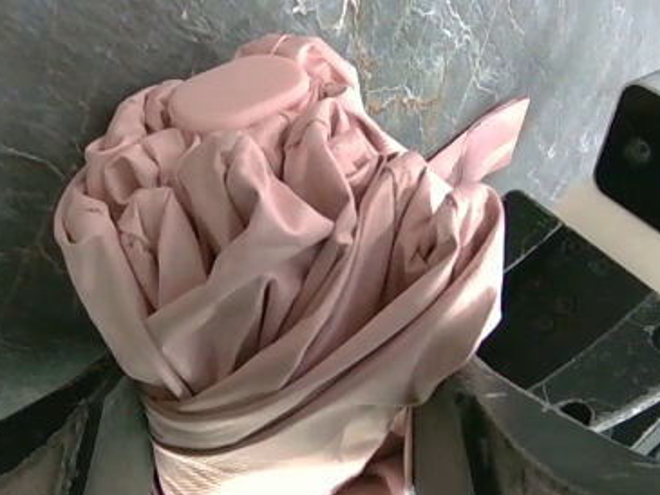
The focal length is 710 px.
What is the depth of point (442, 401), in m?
0.110
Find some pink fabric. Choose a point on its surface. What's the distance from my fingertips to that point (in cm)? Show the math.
Where the fingertips would meet: at (279, 341), depth ≈ 14.9 cm
Pink fabric: at (281, 268), depth ≈ 10.0 cm
Forward = object depth − fingertip depth = 10.0 − 14.9 = -4.9 cm
Right of the fingertips ≈ 0.1 cm
Down from the fingertips ≈ -1.7 cm
Distance = √(forward² + right² + down²) = √((-4.9)² + 0.1² + (-1.7)²) = 5.2 cm
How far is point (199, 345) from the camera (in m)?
0.104
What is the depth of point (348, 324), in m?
0.106
